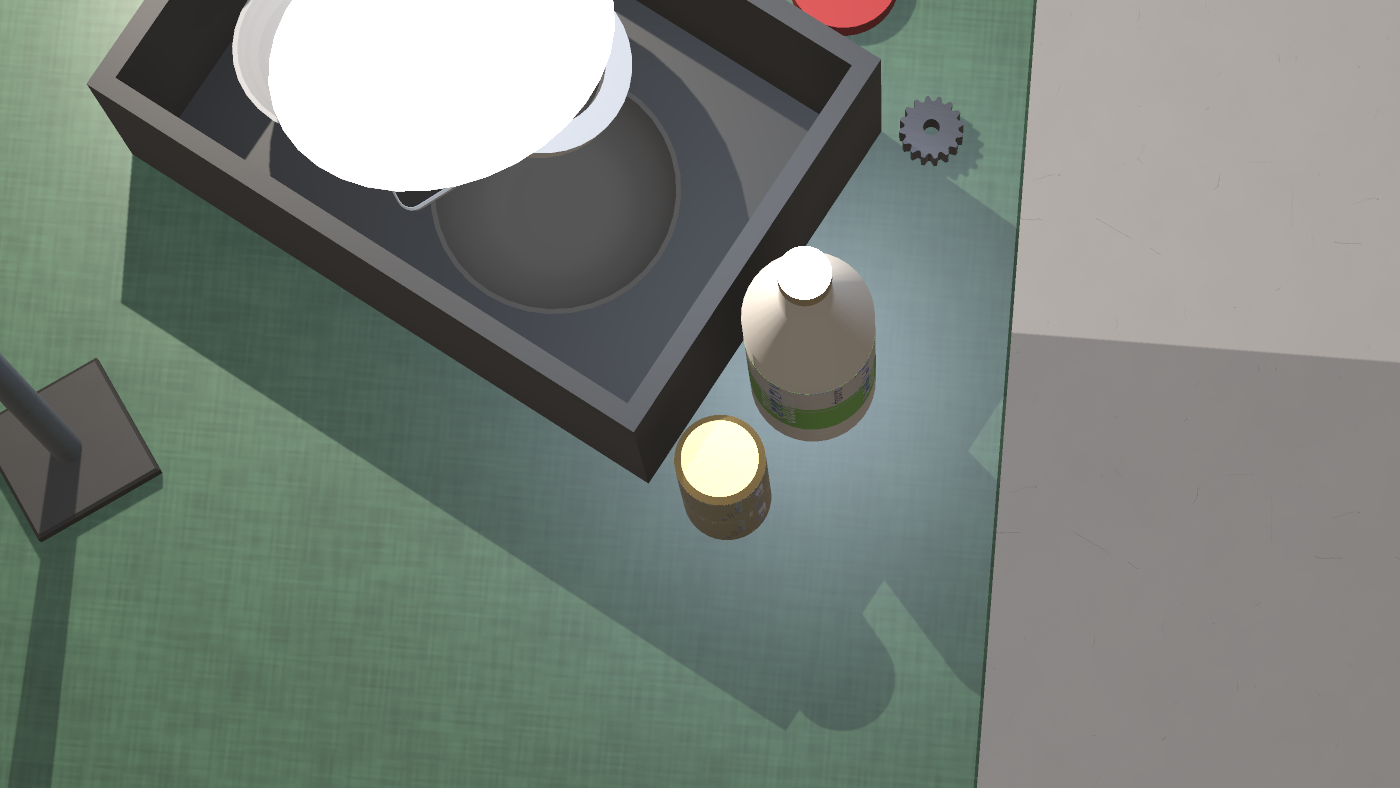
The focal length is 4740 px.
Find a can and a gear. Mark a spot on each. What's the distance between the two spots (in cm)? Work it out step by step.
Can: pixel (723, 477), depth ~ 272.7 cm
Gear: pixel (925, 120), depth ~ 288.0 cm
Gap in the image plane ~ 24.7 cm
Depth gap = 288.0 - 272.7 = 15.3 cm
Total distance = sqrt(gap in the image plane**2 + depth gap**2) = sqrt(24.7**2 + 15.3**2) = 29.1 cm
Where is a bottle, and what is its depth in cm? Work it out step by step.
Pixel: (810, 344)
Opposite edges: (745, 346), (875, 341)
Size in the image = sqrt((875 - 745)**2 + (346 - 341)**2) = 130 px
Physical size ~ 7.4 cm
Depth = focal length * physical size / size in the image = 4740 * 7.4 / 130 = 269.8 cm
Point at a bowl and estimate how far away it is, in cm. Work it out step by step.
Pixel: (568, 218)
Opposite edges: (468, 280), (677, 163)
Size in the image = sqrt((677 - 468)**2 + (280 - 163)**2) = 240 px
Physical size ~ 14.4 cm
Depth = focal length * physical size / size in the image = 4740 * 14.4 / 240 = 284.4 cm
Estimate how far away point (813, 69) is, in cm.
280.1
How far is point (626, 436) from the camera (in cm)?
273.2
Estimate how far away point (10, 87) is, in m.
2.927
